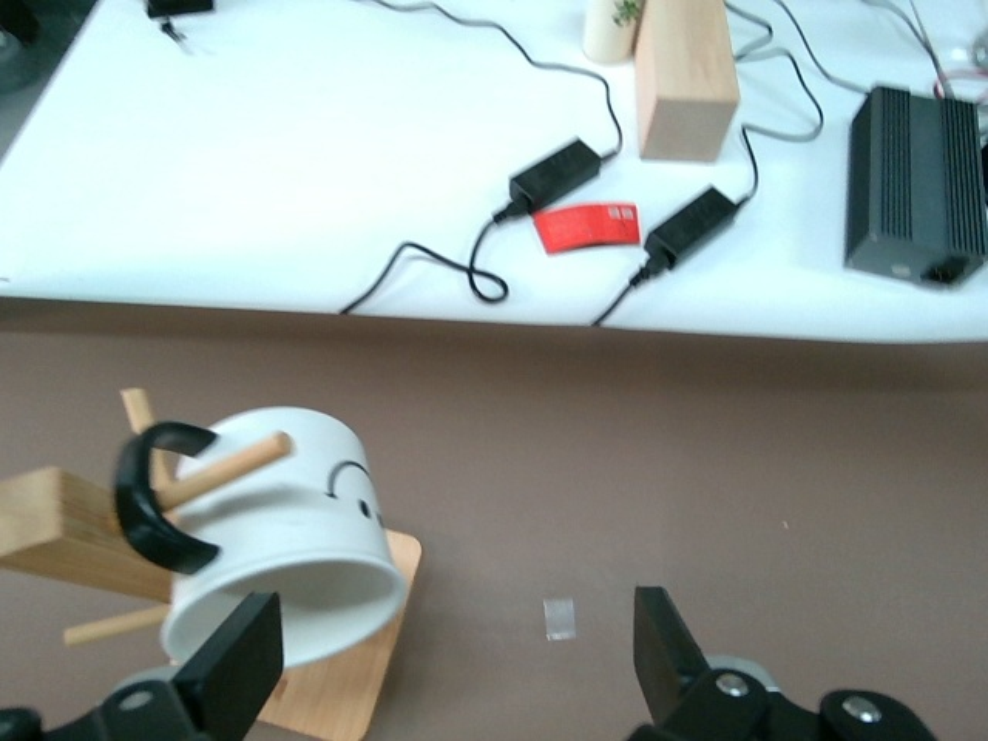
Operator: After a 90-degree clockwise rotation of the image, is the small pale scrap at (x=561, y=613) positioned above or below the wooden block at (x=56, y=536)?
Robot: below
Operator: As the camera sees it, on which side, left or right, is the small pale scrap at (x=561, y=613) free to be touched without a sideways swipe also catching the wooden block at (x=56, y=536)?
Robot: right
Operator: Suppose we store range-from-camera for the wooden block at (x=56, y=536) and the small pale scrap at (x=561, y=613). Which gets the minimum of the two ranges, the small pale scrap at (x=561, y=613) or the wooden block at (x=56, y=536)?
Robot: the wooden block
